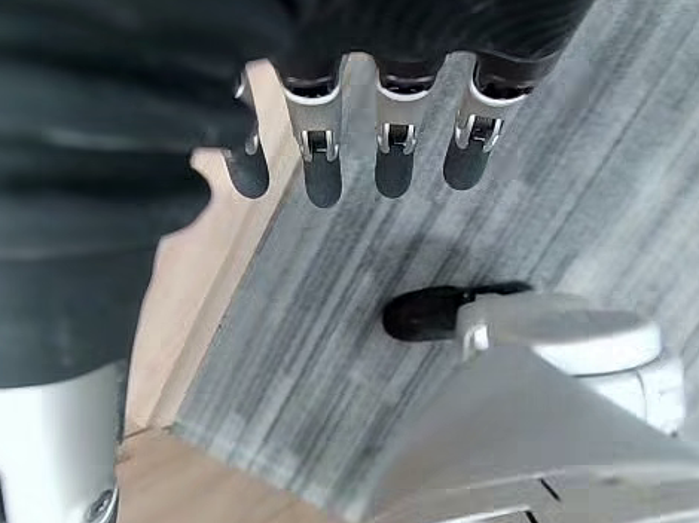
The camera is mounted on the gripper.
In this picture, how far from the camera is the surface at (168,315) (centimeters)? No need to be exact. Approximately 59 centimeters.
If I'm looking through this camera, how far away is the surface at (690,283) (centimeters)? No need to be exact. Approximately 54 centimeters.
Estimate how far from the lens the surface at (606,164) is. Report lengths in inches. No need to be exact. Approximately 22 inches.
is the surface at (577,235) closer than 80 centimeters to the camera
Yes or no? Yes.
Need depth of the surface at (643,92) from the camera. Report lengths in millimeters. Approximately 544 millimeters.
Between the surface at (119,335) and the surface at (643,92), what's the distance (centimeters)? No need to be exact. Approximately 62 centimeters.
